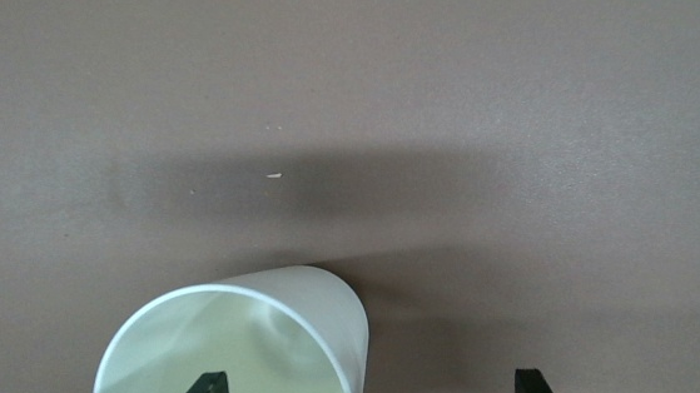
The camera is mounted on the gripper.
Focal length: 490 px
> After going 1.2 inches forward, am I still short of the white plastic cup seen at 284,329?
Yes
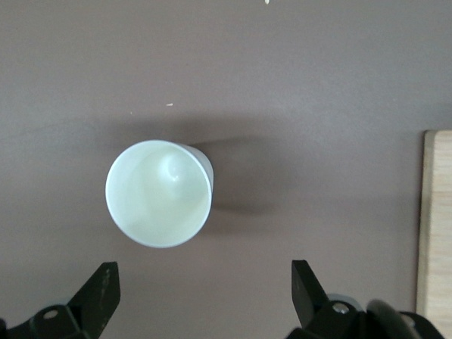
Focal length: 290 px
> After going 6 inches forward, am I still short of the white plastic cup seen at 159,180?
No
